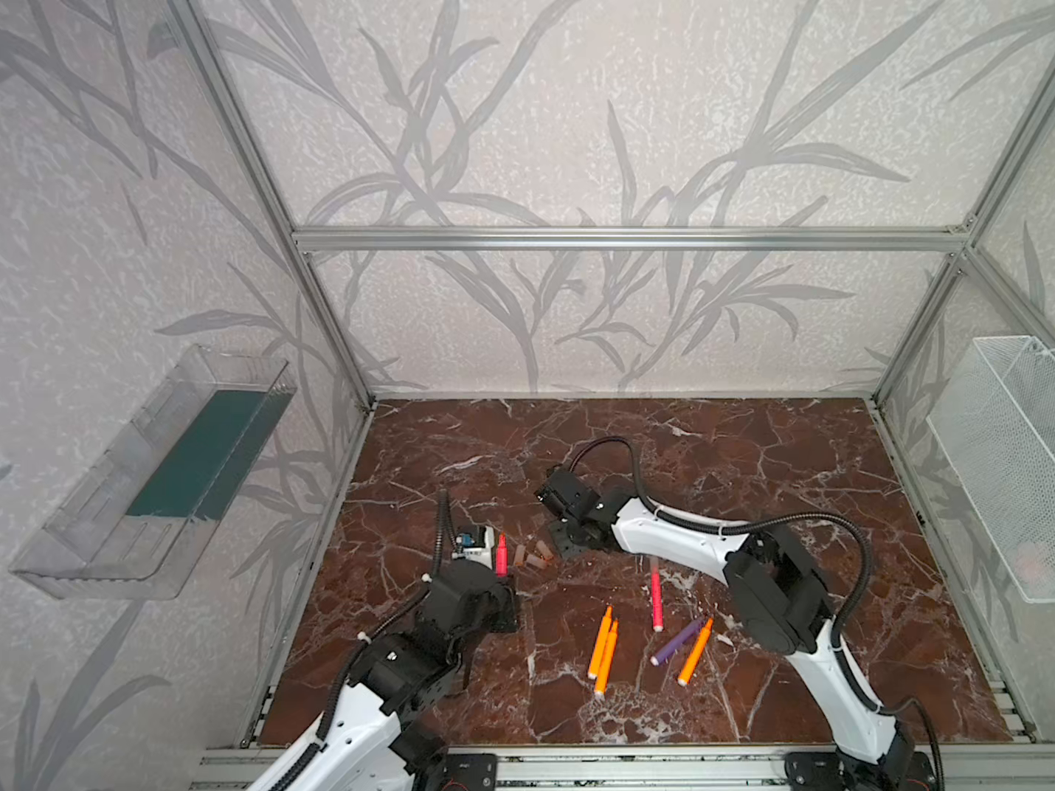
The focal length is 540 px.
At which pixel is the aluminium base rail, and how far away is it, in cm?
(460, 785), 74.6 cm
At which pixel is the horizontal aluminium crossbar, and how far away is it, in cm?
(305, 239), 95.5 cm
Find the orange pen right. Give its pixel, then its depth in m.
(690, 665), 0.851 m
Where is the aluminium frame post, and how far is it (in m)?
(282, 217), 0.915 m
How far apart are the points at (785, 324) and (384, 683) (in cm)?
98.3
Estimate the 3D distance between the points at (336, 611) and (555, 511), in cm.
43.9
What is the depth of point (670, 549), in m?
0.654
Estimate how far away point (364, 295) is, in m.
1.072
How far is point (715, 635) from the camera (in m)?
0.888
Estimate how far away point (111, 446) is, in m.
0.636
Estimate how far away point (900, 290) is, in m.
1.077
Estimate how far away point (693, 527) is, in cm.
62.7
